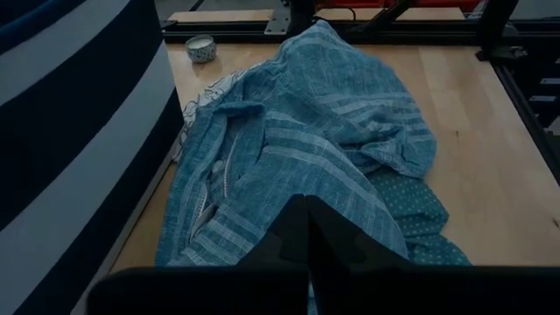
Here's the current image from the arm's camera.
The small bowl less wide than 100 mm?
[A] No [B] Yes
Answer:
B
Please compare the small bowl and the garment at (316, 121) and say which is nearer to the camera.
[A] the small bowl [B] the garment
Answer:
B
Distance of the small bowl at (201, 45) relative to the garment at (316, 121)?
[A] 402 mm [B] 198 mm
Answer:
A
